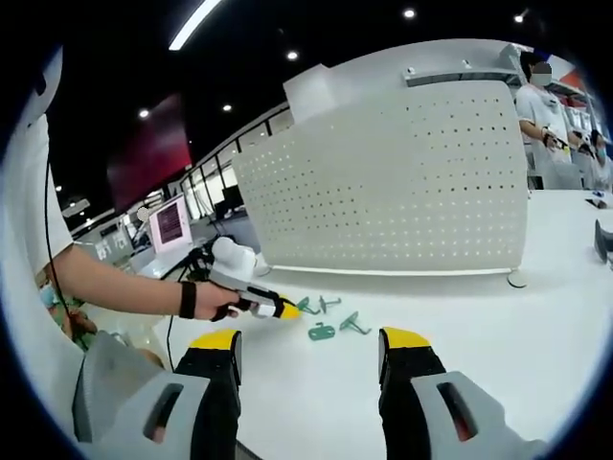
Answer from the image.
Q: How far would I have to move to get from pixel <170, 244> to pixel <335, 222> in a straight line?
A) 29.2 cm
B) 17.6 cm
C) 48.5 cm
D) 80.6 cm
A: D
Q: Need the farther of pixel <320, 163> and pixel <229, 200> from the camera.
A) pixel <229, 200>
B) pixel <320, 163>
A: A
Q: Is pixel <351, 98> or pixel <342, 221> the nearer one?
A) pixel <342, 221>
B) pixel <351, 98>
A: A
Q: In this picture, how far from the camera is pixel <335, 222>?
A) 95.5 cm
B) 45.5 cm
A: B
